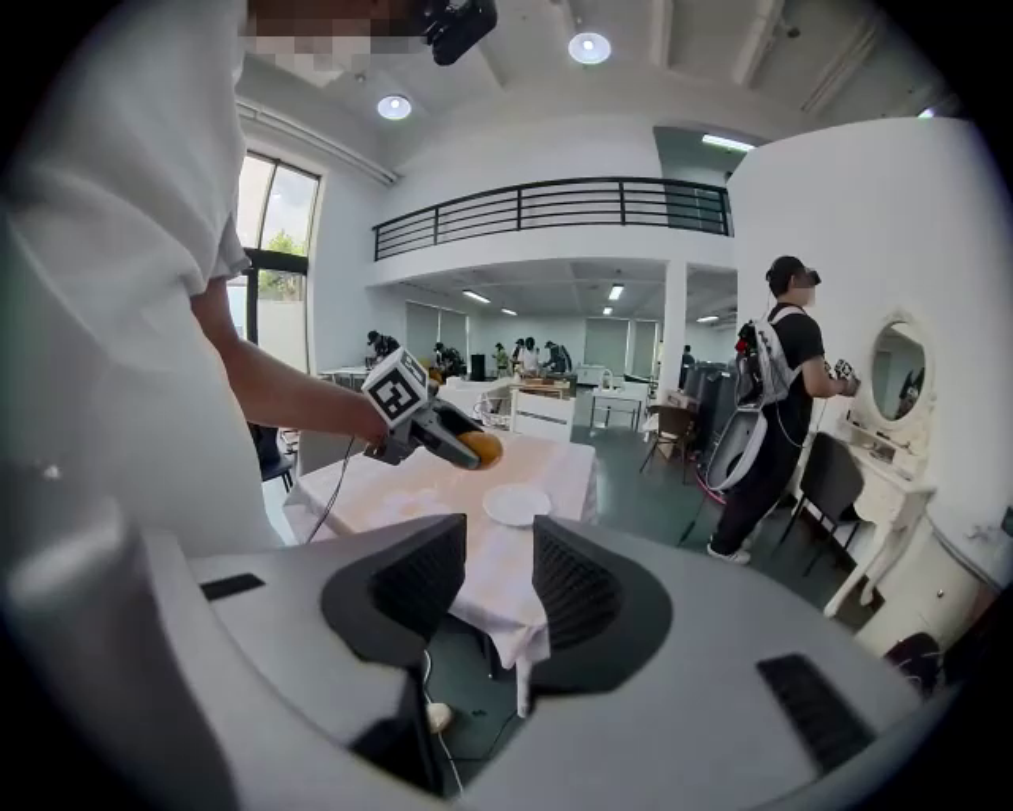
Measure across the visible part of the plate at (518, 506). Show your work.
Actual size ≈ 15.5 cm
Opposite edges: (483, 506), (551, 506)
Apparent size = 551 - 483 = 68 px
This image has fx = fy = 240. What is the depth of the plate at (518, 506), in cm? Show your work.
Distance = focal length × actual size / apparent size = 240 × 15.5 / 68 = 54.7 cm
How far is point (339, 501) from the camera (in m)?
0.484
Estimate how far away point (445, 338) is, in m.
6.482
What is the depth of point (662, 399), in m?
2.789
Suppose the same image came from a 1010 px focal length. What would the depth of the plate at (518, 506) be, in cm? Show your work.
Distance = focal length × actual size / apparent size = 1010 × 15.5 / 68 = 230.2 cm
